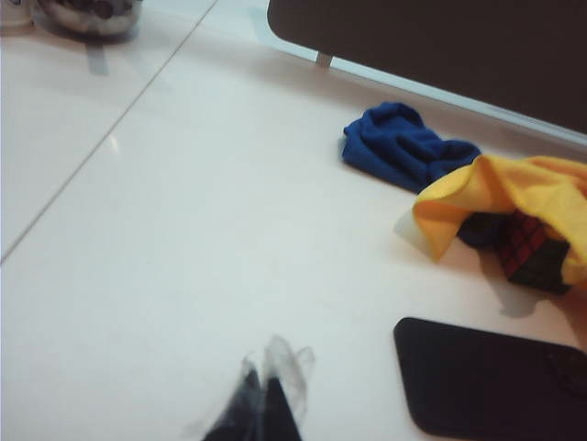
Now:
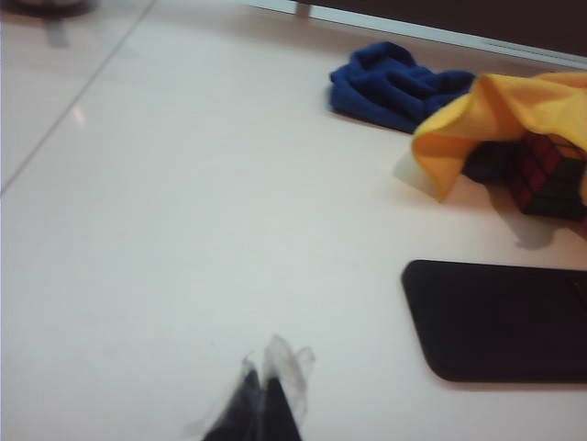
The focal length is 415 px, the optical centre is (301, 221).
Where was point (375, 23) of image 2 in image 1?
[389, 80]
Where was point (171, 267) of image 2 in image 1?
[188, 301]
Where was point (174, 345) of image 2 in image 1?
[186, 375]
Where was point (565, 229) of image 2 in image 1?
[546, 301]
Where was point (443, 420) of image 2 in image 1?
out of view
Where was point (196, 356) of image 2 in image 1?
[205, 388]
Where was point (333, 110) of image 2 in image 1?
[343, 162]
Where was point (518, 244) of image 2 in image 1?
[502, 312]
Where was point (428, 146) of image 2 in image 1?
[428, 211]
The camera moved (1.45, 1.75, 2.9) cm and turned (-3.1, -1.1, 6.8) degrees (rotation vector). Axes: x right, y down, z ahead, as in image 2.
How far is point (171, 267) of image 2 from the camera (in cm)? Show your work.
Match in image 1: (188, 301)
Lens distortion: small
Corrected for the turn = (188, 301) rotated by (3.1, 1.1, -6.8) degrees = (206, 290)
Parallax in x = 206 − 171 = 35 px
Pixels from centre = 206 − 301 = -95 px
Depth = (focal length × move right − pixels from centre × move ahead) / parallax = (415 × 1.45 − (-95) × 2.9) / 35 = (601.75 − (-275.5)) / 35 = 877.25 / 35 = 25.1 cm
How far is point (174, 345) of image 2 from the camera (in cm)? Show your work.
Match in image 1: (186, 375)
Lens distortion: small
Corrected for the turn = (186, 375) rotated by (3.1, 1.1, -6.8) degrees = (214, 361)
Parallax in x = 214 − 174 = 40 px
Pixels from centre = 214 − 301 = -87 px
Depth = (focal length × move right − pixels from centre × move ahead) / parallax = (415 × 1.45 − (-87) × 2.9) / 40 = (601.75 − (-252.3)) / 40 = 854.05 / 40 = 21.4 cm
